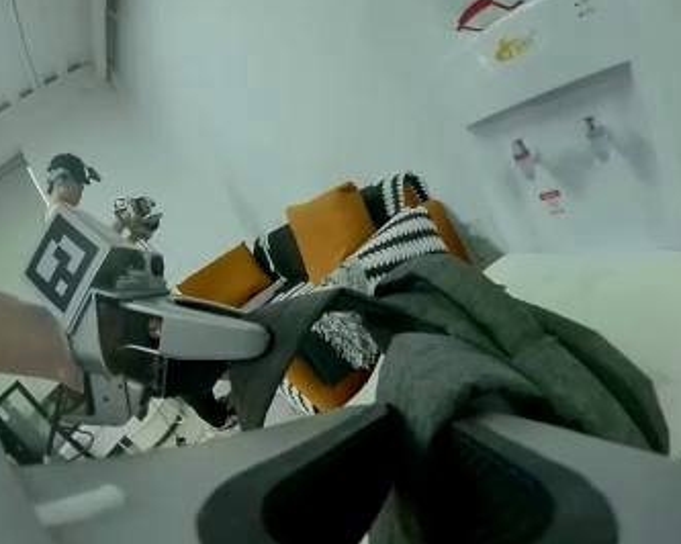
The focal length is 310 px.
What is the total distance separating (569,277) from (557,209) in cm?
13.5

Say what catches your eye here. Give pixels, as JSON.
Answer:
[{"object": "backpack", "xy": [545, 352]}]

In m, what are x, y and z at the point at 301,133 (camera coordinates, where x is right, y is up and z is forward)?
(-0.168, 0.541, 1.173)

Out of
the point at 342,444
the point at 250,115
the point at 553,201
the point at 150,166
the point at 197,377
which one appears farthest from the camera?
the point at 150,166

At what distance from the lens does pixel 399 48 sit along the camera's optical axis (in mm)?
684

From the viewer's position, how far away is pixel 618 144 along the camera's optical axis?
10.86 inches

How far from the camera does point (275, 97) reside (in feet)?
3.764

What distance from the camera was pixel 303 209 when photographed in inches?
46.62

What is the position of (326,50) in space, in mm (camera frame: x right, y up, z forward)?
(-72, 689, 846)

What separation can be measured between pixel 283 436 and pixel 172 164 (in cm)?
299.9

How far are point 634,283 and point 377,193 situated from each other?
0.844 metres

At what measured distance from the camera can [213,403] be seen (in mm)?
1545

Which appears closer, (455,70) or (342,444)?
(342,444)

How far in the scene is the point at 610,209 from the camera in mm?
341

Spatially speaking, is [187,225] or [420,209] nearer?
[420,209]

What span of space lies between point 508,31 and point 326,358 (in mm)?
662

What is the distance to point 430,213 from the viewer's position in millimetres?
901

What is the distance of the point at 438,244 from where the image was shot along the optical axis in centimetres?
83.1
